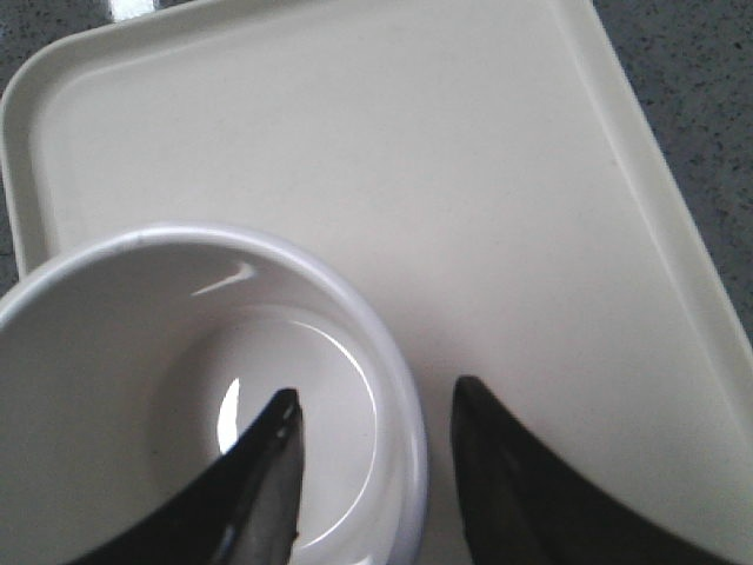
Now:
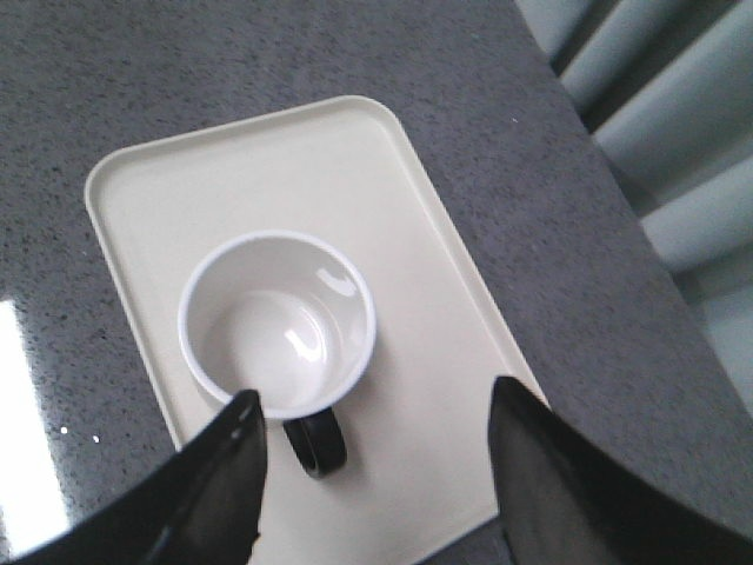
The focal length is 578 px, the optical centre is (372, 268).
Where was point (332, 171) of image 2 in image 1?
[436, 74]
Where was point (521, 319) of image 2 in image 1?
out of view
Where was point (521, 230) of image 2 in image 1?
out of view
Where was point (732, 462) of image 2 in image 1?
out of view
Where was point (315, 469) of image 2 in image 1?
out of view
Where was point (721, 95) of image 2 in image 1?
out of view
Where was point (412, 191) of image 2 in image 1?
[593, 112]
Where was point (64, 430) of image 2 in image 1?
out of view
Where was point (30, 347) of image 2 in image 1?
out of view
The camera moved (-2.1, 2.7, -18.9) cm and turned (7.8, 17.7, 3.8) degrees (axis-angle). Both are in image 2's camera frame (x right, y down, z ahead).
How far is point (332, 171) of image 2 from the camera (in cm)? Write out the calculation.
In image 1: (436, 74)
Lens distortion: small
Without the rotation = (436, 74) rotated by (-7.8, -17.7, -3.8) degrees = (246, 158)
Shift in x = 246 - 332 = -86 px
Pixels from centre = 246 - 372 = -126 px
Depth = (focal length * move right - pixels from centre * move ahead) / shift = (578 * (-2.1) - (-126) * (-18.9)) / (-86) = (-1213.8 - 2381.4) / (-86) = -3595.2 / (-86) = 41.8 cm
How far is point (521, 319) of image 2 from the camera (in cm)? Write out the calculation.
In image 1: out of view, so can't triangulate
Estimated depth: about 41.6 cm
